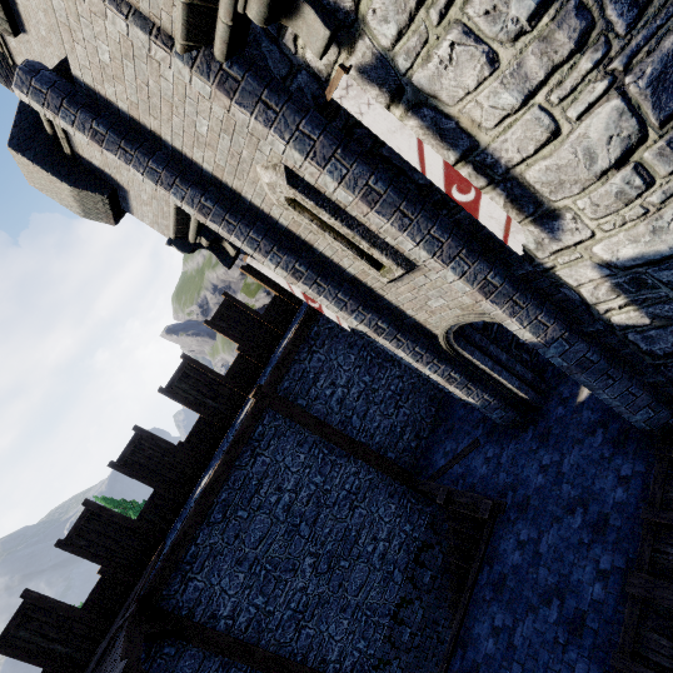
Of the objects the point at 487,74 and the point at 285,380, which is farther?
the point at 285,380

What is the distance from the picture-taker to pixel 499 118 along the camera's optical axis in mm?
3911

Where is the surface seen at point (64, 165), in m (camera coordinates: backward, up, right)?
(-7.63, 3.23, -5.17)

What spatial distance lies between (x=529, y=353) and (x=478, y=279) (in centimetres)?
532

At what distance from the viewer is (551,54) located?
3.43m

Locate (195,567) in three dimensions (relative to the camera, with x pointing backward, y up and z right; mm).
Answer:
(-8754, -5170, -3149)

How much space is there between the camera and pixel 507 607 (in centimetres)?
684

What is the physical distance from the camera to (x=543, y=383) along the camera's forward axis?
8838mm

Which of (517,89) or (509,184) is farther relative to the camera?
(509,184)

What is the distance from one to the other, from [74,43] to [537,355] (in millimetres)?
10495

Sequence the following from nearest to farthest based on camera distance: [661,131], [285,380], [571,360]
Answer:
1. [661,131]
2. [571,360]
3. [285,380]

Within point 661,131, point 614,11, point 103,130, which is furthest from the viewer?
point 103,130

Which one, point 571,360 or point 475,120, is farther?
point 571,360

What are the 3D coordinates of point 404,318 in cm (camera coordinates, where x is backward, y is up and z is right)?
(-809, 35, 137)

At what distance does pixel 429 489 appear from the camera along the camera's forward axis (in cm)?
1017

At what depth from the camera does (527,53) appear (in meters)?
3.46

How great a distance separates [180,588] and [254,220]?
7.96 meters

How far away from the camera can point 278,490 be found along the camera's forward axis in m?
9.75

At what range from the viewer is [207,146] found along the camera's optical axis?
6267 mm

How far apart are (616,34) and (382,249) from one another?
3.53 metres

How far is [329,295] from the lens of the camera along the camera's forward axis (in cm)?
770

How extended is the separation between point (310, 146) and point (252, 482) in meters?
7.72

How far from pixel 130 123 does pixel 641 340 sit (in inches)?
334
